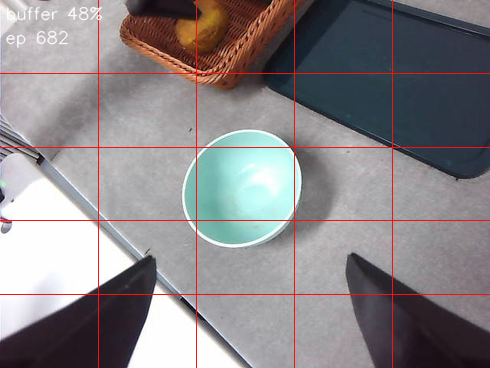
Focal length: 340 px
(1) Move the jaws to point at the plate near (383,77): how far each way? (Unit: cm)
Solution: right by 14.5 cm, then up by 4.3 cm
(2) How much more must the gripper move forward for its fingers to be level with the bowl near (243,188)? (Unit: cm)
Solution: 25.3 cm
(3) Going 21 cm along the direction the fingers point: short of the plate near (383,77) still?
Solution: yes
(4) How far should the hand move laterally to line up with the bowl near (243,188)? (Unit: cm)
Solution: left by 0.9 cm
